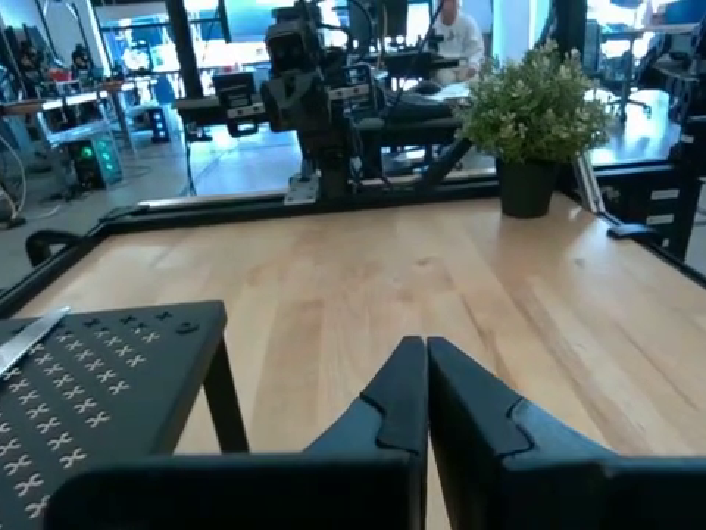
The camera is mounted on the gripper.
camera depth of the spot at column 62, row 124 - 186.9 inches
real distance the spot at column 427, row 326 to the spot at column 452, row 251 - 6.7 inches
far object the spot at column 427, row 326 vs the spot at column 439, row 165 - the spot at column 439, row 165
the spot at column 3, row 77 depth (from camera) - 167.8 inches
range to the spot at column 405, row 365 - 3.4 inches
